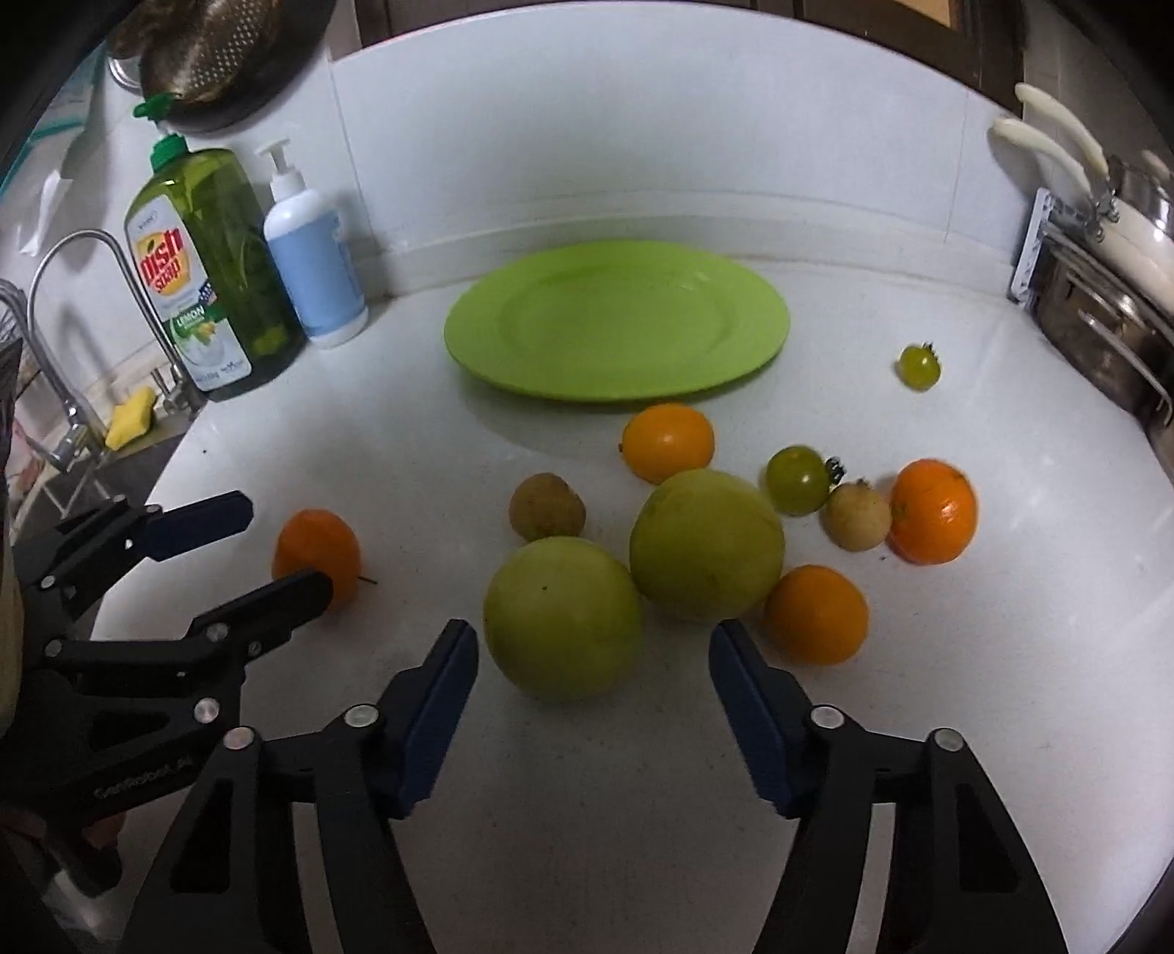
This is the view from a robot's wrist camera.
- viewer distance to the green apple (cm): 11.2
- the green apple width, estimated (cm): 4.4
